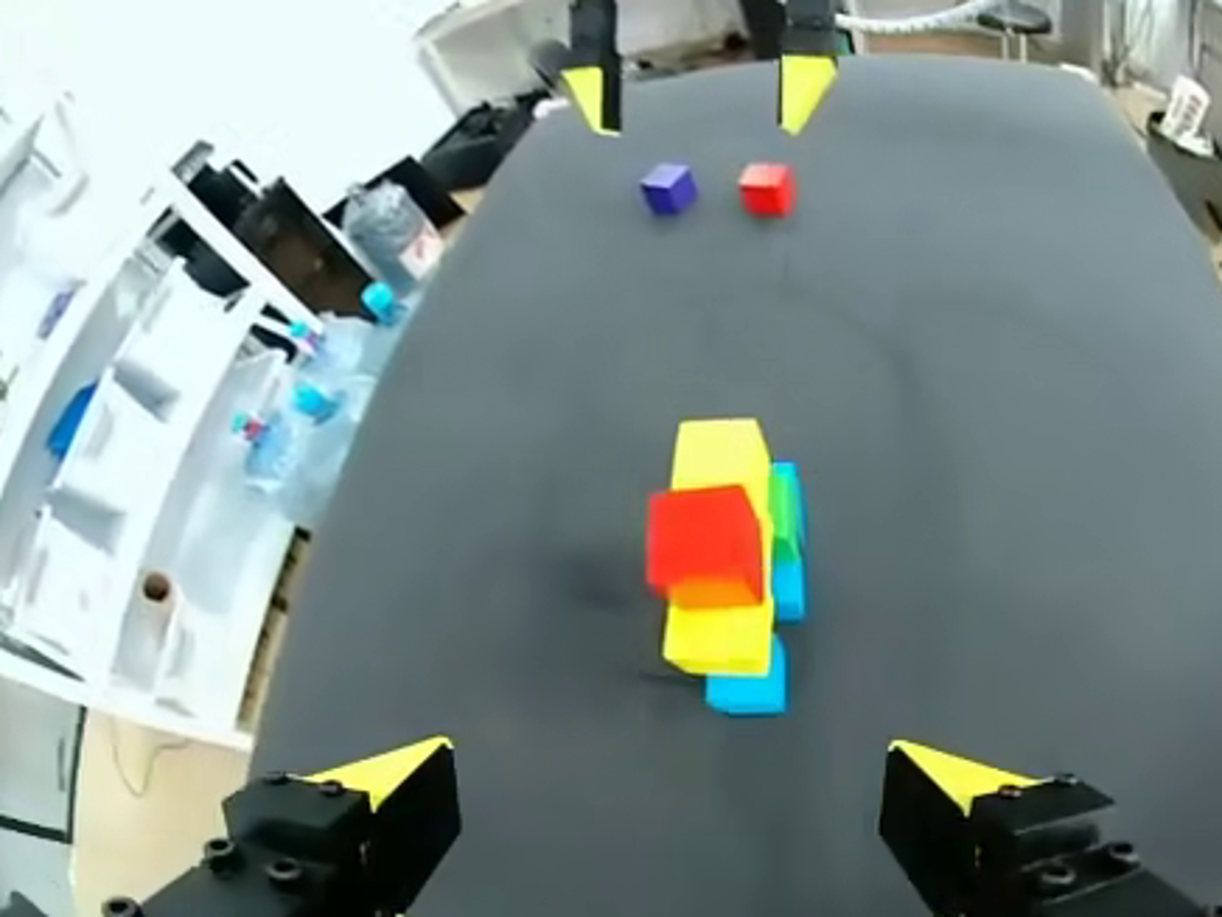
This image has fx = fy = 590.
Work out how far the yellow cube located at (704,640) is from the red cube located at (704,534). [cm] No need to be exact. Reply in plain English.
The straight-line distance between the yellow cube located at (704,640) and the red cube located at (704,534) is 4 cm.
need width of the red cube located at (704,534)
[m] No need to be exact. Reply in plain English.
Width-wise, the red cube located at (704,534) comes in at 0.03 m.
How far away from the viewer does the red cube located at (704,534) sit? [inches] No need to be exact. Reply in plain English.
In this image, the depth of the red cube located at (704,534) is roughly 7 in.
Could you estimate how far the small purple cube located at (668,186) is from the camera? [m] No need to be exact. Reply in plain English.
From where the picture was taken, the small purple cube located at (668,186) is about 0.40 m away.
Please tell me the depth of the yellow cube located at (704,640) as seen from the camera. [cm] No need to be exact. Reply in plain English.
The yellow cube located at (704,640) has a depth from the camera of 19 cm.
